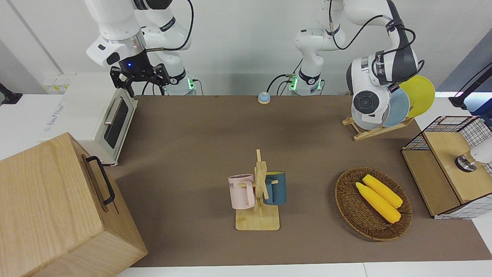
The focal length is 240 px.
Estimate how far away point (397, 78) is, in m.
0.66
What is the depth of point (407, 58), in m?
0.63
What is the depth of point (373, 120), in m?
0.82
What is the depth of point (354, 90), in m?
0.72
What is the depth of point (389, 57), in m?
0.66
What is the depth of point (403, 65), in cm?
63.7
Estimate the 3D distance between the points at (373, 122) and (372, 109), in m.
0.16
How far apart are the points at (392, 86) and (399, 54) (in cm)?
26.3
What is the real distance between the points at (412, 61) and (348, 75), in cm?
16.6
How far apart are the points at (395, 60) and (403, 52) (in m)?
0.03
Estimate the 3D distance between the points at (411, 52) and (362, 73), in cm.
12.6
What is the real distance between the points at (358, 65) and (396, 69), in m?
0.10
